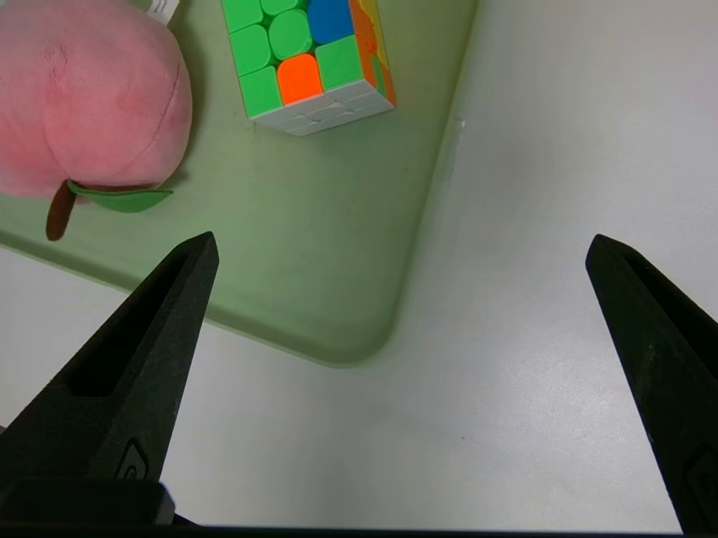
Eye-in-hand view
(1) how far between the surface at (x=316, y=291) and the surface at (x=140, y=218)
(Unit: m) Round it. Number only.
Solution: 0.12
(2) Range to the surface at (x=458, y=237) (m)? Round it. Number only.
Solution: 0.24
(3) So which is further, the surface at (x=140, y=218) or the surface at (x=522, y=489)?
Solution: surface at (x=140, y=218)
